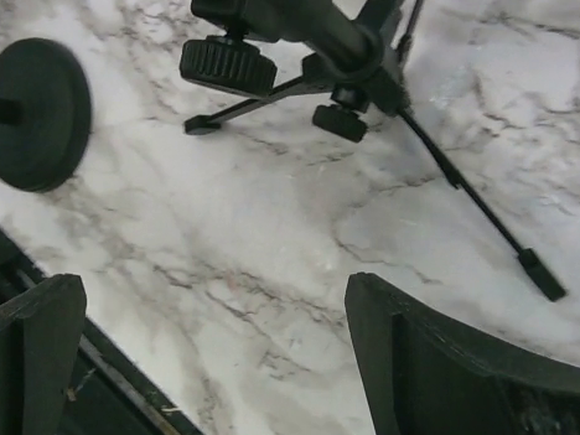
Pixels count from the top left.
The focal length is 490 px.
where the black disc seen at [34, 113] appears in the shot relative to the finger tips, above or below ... above
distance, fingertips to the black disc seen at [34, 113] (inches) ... 9.6
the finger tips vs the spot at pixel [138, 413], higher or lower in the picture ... higher
